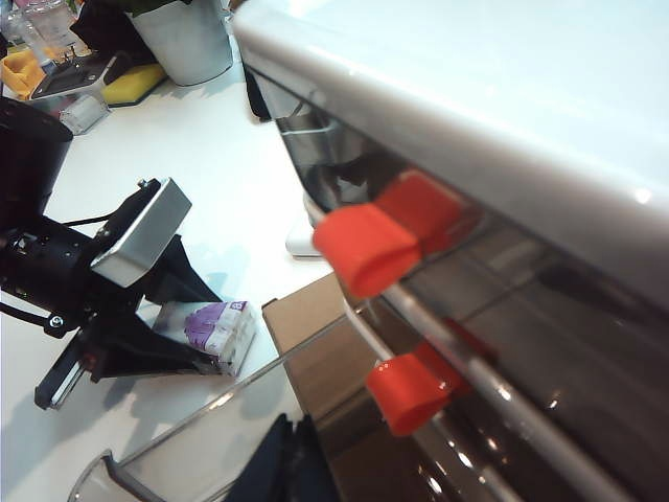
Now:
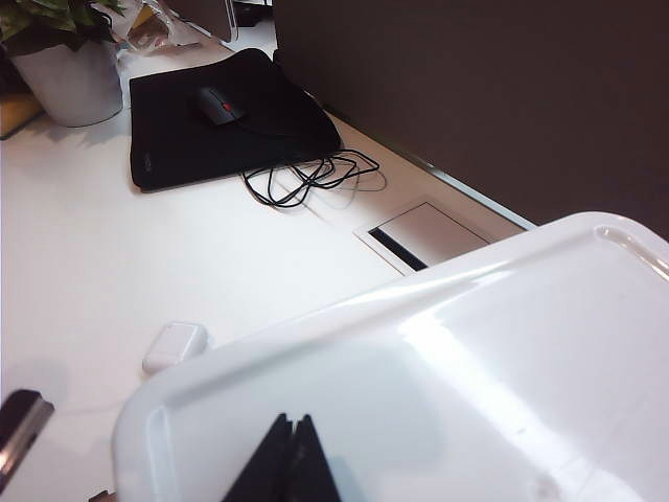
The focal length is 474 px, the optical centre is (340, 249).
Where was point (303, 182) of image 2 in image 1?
hidden
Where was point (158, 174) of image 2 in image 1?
hidden
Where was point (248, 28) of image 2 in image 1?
out of view
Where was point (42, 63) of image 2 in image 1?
[161, 21]
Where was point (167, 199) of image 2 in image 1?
hidden
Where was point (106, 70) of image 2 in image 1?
[215, 24]
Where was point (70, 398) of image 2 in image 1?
[225, 279]
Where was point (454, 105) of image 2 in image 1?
out of view
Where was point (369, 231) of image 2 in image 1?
hidden
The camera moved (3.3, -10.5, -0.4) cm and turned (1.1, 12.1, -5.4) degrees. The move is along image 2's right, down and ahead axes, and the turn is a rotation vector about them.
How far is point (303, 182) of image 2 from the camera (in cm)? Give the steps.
In image 1: hidden, so can't triangulate
Depth by eye ≈ 63.5 cm
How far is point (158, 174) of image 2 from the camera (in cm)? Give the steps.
In image 1: hidden, so can't triangulate
Depth by eye ≈ 63.6 cm
